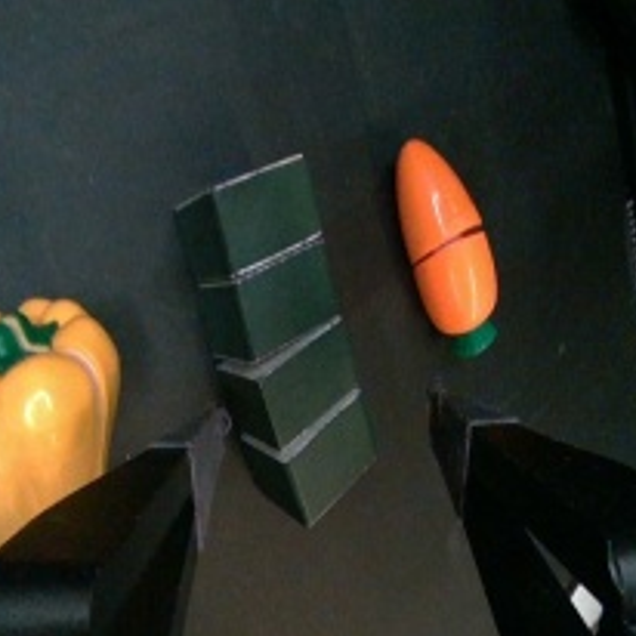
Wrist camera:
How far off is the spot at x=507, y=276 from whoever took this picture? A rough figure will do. 0.31 m
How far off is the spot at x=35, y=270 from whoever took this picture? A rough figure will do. 0.17 m
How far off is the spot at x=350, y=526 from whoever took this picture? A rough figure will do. 0.25 m
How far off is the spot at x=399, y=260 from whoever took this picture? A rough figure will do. 0.26 m
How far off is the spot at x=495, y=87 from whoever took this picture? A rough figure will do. 0.30 m
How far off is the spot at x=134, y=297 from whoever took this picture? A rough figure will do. 0.19 m
